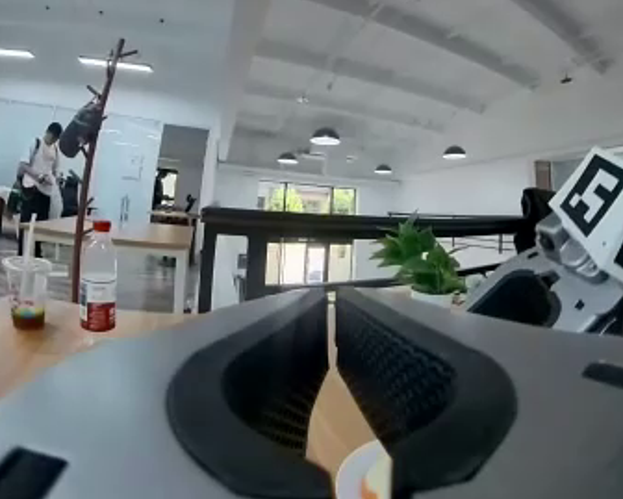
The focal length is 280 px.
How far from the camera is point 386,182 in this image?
6434mm

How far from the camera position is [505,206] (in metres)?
5.24

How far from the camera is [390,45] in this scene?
3442mm

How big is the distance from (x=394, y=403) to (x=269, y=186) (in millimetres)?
6347

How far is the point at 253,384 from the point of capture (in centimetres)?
8.2

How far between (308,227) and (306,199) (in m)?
5.47

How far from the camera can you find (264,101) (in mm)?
5439

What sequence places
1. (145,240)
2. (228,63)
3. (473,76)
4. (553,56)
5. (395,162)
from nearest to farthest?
(145,240)
(228,63)
(553,56)
(473,76)
(395,162)

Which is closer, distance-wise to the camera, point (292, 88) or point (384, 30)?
point (384, 30)

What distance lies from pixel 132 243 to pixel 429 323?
172.2cm

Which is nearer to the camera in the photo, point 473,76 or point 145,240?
point 145,240

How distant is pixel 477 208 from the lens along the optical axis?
5.55 m

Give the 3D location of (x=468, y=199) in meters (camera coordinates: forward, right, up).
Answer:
(5.646, 3.462, 0.946)

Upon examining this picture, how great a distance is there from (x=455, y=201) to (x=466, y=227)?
5397mm

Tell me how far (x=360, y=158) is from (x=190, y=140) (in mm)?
3835

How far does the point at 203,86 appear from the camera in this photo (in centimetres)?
453.0

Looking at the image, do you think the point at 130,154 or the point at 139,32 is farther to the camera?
the point at 130,154

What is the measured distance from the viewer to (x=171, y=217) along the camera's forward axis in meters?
4.81

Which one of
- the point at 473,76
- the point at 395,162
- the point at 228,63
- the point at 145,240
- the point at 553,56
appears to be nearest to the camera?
the point at 145,240

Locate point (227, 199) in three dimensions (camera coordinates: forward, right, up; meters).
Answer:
(6.166, -1.905, 1.059)

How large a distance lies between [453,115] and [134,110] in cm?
695.0

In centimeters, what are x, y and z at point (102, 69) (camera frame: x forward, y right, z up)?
(372.5, -390.7, 290.8)

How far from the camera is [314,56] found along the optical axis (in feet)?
12.96
